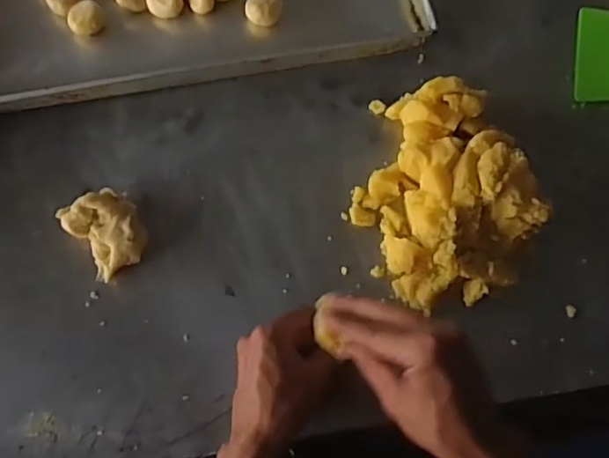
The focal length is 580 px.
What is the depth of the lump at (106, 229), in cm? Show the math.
Opposite edges: (84, 193), (131, 265)
Actual size: about 8.0 cm
Size in the image = sqrt((131 - 84)^2 + (265 - 193)^2) = 86 px
Distance from the camera = focal length * actual size / size in the image = 580 * 8.0 / 86 = 54.0 cm
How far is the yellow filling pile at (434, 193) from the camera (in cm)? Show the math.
Opposite edges: (374, 100), (475, 303)
Actual size: about 21.2 cm
Size in the image = sqrt((475 - 374)^2 + (303 - 100)^2) = 227 px
Distance from the camera = focal length * actual size / size in the image = 580 * 21.2 / 227 = 54.2 cm
